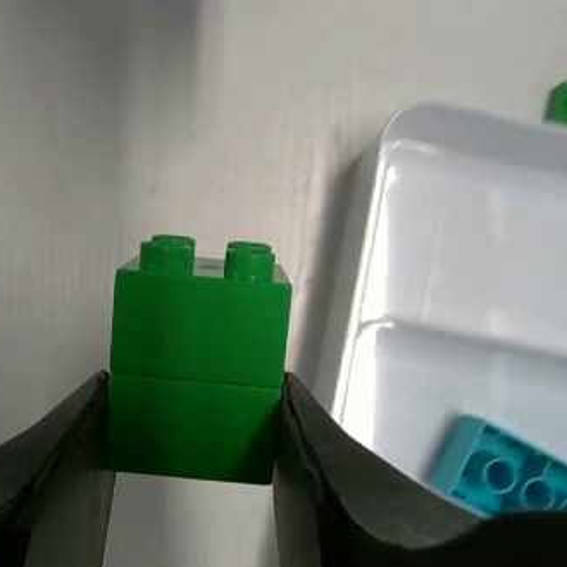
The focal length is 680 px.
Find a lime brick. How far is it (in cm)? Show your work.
Position in the image: (173, 428)
Edge pixels: (187, 476), (195, 383)
Size in the image = sqrt((195 - 187)**2 + (476 - 383)**2) = 93 px
True size ~ 1.8 cm
Depth = focal length * true size / size in the image = 680 * 1.8 / 93 = 13.2 cm
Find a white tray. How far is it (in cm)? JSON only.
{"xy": [505, 247], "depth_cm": 27.6}
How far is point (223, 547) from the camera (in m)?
0.270
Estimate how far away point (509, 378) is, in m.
0.272
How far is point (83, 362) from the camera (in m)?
0.271
